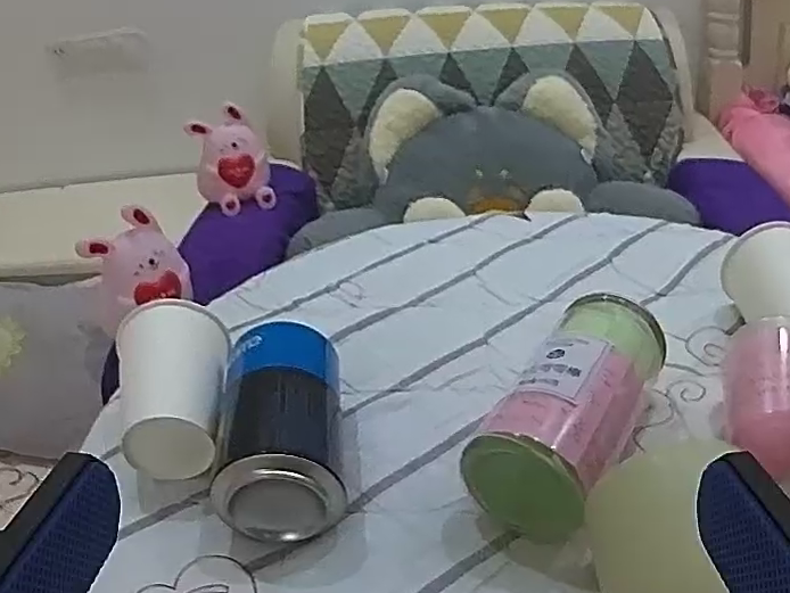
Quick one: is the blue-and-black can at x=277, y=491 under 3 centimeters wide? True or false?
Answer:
false
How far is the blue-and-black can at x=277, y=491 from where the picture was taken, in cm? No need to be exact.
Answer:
31 centimeters
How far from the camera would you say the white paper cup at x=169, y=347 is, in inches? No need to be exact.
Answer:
15 inches
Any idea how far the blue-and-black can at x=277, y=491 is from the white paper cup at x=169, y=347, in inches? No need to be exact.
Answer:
5 inches
